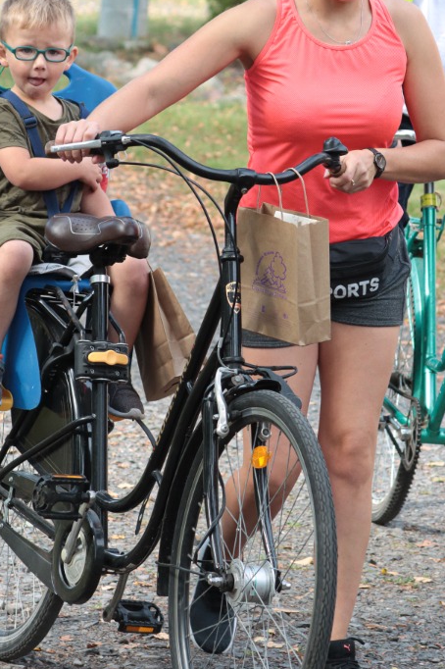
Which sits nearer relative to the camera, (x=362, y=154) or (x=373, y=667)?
(x=362, y=154)

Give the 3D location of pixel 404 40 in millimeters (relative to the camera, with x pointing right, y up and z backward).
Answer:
(445, 719, -7154)

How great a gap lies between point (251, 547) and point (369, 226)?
1015 mm

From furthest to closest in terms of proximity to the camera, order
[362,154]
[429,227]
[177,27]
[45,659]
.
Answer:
[177,27] → [429,227] → [45,659] → [362,154]

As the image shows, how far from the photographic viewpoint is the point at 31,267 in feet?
25.0

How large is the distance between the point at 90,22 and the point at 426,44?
29808mm

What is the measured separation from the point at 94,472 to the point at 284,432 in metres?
1.19

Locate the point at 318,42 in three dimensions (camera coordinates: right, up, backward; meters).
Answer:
(0.23, 0.69, -6.92)

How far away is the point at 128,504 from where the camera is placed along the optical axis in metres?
7.19

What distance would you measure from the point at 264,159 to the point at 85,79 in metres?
1.19

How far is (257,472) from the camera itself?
6.54 metres

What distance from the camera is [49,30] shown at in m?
7.76

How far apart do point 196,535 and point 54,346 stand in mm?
697

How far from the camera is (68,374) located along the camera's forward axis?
7.49 meters

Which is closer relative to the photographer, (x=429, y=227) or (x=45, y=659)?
(x=45, y=659)

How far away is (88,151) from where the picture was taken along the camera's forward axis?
6468mm

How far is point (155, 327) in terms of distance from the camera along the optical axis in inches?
303

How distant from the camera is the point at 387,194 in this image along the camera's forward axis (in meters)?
7.34

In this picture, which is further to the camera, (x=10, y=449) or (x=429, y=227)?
(x=429, y=227)

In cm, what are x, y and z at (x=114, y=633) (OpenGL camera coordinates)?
(-31, -85, -837)

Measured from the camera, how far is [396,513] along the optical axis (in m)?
10.7

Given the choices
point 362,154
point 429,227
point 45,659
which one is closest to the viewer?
point 362,154

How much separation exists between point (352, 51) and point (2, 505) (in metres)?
1.84
